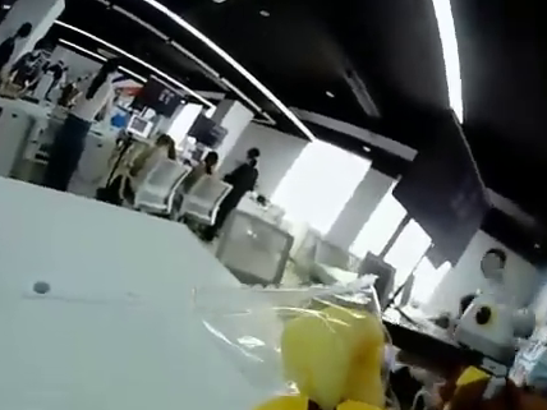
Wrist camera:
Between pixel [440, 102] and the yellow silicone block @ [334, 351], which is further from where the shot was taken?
pixel [440, 102]

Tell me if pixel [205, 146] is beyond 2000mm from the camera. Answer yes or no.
yes

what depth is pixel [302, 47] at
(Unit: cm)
286.7cm

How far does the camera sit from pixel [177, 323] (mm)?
510mm

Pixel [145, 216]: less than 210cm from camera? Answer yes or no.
yes

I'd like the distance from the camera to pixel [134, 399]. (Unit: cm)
27.7cm

